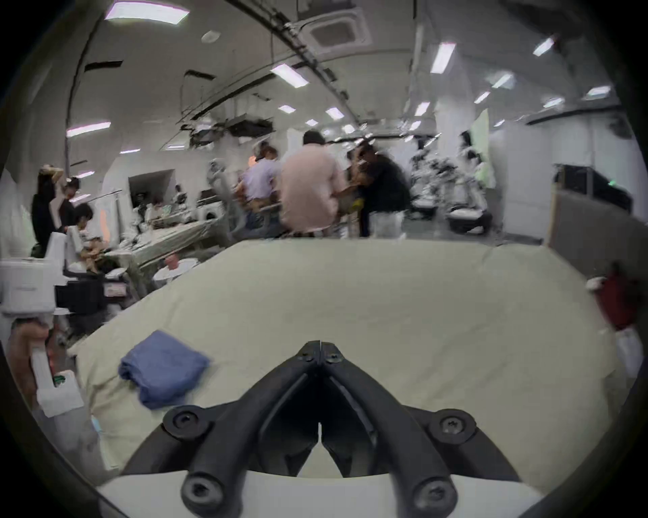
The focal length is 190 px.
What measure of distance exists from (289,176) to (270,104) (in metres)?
7.850

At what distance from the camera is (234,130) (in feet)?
16.770

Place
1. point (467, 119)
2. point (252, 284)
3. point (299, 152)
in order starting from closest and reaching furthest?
point (252, 284) < point (299, 152) < point (467, 119)

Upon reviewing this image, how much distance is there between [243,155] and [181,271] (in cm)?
736.6

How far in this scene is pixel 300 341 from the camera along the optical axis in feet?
1.256

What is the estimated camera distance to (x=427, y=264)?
2.118 feet

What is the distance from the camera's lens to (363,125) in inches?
258.85

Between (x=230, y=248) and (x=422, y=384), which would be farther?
(x=230, y=248)

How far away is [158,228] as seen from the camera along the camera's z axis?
2.612 meters

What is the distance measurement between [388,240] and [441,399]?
0.798 meters

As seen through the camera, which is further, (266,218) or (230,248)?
(266,218)

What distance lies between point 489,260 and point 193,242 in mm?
2315

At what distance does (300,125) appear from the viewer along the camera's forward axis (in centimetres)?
643.3

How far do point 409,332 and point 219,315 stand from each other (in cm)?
49.8

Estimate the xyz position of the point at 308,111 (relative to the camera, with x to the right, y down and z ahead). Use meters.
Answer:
(-0.615, -5.784, 6.035)

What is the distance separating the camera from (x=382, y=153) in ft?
5.346

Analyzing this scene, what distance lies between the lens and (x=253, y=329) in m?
0.429

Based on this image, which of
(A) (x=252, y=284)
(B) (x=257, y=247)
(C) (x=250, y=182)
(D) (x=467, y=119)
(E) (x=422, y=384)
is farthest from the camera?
(D) (x=467, y=119)

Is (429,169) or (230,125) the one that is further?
(230,125)

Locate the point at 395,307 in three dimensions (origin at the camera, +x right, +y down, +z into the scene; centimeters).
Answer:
(18.0, 12.2, 45.3)

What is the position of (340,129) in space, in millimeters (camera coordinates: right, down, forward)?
(690, -5388, 6798)

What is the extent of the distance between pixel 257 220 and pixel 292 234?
43.8 cm

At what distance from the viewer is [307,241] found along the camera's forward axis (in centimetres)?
104.4
